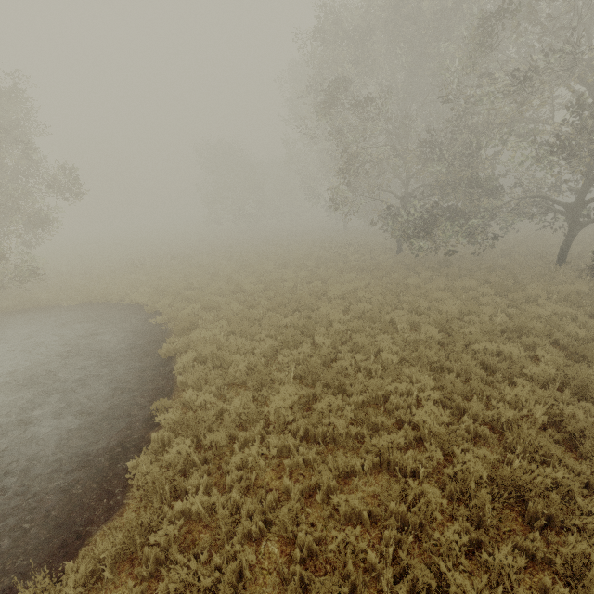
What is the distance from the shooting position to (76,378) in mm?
8469

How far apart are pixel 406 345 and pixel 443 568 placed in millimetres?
6423

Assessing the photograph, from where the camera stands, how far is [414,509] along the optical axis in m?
4.05

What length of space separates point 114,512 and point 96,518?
25 cm

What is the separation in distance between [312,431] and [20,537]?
4.62 meters

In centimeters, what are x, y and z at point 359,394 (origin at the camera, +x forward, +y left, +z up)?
(667, -141, -220)

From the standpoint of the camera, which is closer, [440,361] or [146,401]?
[146,401]

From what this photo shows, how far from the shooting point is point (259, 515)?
4160mm

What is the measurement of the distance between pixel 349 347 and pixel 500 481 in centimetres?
465

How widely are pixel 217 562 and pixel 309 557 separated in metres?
1.17

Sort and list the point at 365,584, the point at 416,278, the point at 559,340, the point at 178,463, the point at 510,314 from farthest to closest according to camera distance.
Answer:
the point at 416,278 → the point at 510,314 → the point at 559,340 → the point at 178,463 → the point at 365,584

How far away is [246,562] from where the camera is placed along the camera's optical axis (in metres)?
3.62

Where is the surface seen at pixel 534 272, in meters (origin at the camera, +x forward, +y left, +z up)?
(14.62, -11.67, 1.21)

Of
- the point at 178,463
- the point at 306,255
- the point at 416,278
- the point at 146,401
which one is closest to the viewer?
the point at 178,463

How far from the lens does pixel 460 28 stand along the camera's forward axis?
13.7 m

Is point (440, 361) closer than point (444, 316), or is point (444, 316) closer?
point (440, 361)

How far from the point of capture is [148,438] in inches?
238

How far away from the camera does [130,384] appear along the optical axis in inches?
314

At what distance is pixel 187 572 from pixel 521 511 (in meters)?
4.58

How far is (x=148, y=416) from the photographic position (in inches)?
264

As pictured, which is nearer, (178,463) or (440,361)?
(178,463)

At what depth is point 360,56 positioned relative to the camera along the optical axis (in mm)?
15984
